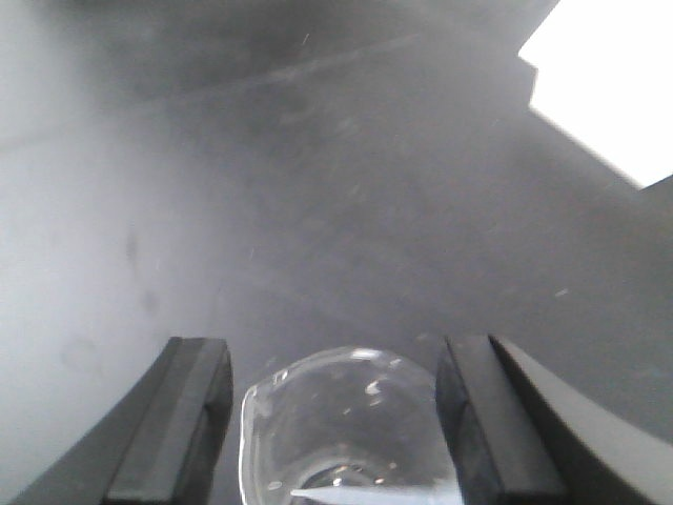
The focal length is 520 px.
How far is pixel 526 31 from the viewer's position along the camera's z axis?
0.582 metres

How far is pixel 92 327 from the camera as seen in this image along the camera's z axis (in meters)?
0.307

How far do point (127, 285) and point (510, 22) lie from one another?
0.506 metres

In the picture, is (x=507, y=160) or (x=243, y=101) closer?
(x=507, y=160)

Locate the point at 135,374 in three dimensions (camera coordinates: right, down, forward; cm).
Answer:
(-11.2, 7.6, 28.9)

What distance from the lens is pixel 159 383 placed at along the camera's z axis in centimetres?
9.3

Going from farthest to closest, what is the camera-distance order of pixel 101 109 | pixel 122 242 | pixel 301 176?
1. pixel 101 109
2. pixel 301 176
3. pixel 122 242

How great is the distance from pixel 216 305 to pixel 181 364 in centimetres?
22.8

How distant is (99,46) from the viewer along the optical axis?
20.46 inches

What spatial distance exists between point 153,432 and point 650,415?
29.8 cm

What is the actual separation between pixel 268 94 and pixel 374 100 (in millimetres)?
98

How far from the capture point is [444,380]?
4.17 inches

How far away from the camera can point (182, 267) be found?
1.115ft

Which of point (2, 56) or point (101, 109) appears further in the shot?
point (2, 56)

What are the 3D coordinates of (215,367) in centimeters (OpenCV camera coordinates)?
(-2.3, 2.5, 9.9)

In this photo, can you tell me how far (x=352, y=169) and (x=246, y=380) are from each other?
0.632ft

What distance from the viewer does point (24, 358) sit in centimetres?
29.2

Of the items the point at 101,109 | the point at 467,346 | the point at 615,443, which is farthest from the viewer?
the point at 101,109

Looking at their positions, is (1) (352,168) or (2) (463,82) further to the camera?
(2) (463,82)

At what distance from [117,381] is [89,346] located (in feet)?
0.097

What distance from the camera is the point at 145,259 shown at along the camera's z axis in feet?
1.124

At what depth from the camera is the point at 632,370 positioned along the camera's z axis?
0.308 m

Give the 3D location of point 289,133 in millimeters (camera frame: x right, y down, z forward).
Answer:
(-40, -88, 442)
